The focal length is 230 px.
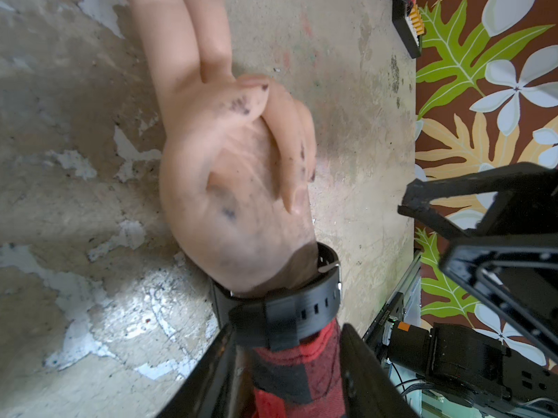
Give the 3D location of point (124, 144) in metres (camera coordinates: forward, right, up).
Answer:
(0.111, -0.071, 0.028)

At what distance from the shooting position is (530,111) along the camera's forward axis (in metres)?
0.44

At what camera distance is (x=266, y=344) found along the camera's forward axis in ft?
0.34

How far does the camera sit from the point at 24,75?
0.09 m

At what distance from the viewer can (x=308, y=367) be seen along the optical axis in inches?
4.84

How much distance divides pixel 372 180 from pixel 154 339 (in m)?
0.31

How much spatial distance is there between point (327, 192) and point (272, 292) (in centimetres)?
16.1

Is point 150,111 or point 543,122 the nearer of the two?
point 150,111

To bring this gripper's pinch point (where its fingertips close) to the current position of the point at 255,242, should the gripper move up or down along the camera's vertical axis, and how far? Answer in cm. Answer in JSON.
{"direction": "up", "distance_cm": 3.6}

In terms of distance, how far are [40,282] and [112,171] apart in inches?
1.87

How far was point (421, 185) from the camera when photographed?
137 millimetres

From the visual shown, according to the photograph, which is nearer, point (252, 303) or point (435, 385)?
point (252, 303)

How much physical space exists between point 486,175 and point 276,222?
0.418 ft

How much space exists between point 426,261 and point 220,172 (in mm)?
690

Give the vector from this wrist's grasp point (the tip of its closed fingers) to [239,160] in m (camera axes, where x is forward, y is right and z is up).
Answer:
(0.002, -0.021, 0.068)

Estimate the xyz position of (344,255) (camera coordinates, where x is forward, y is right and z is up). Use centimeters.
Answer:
(28.6, 8.1, -5.3)

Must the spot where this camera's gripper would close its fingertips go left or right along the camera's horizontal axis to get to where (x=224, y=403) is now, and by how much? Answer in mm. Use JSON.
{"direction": "left", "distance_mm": 23}

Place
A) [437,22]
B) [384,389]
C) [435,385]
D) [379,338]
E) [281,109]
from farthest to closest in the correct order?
[437,22] → [379,338] → [435,385] → [281,109] → [384,389]

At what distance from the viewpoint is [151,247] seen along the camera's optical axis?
0.402 feet

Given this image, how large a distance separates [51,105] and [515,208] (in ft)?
0.78

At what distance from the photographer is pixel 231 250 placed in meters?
0.09

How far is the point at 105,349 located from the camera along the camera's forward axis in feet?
0.36

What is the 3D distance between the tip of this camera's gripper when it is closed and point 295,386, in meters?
0.05

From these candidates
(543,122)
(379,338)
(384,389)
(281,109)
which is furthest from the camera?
(543,122)

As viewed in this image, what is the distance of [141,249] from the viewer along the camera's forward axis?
0.390 feet

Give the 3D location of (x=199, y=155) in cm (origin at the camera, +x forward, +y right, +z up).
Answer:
(7.8, -2.6, 1.7)

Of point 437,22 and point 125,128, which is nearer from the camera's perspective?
point 125,128
